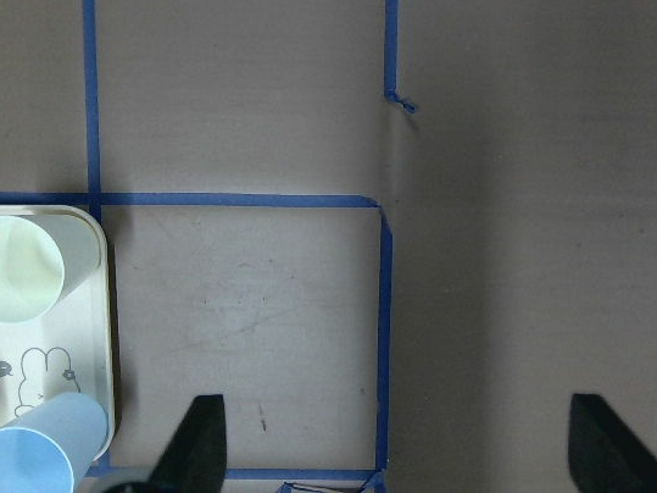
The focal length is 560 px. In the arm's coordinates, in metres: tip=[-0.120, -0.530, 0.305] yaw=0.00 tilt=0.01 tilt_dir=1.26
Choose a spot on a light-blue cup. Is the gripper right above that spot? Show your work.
Light-blue cup: at (43, 453)
Going straight down, the gripper lands at: (373, 234)
Error right in the picture ~ -0.272 m
Error up in the picture ~ -0.172 m
Picture right, in the arm's axes = (cos(yaw), sin(yaw)) = (cos(0.00), sin(0.00)) = (1.000, 0.000)
Picture up, in the arm's axes = (-sin(yaw), cos(yaw)) = (0.000, 1.000)
Move = error right * picture right + error up * picture up = -0.272 * (1.000, 0.000) + (-0.172) * (0.000, 1.000) = (-0.272, -0.172) m
Target = tip + move = (-0.120, -0.530) + (-0.272, -0.172) = (-0.392, -0.702) m
Length of the move = sqrt((-0.272)**2 + (-0.172)**2) = 0.322 m
Lined up (within 0.02 m)? 0.322 >= 0.02, so no
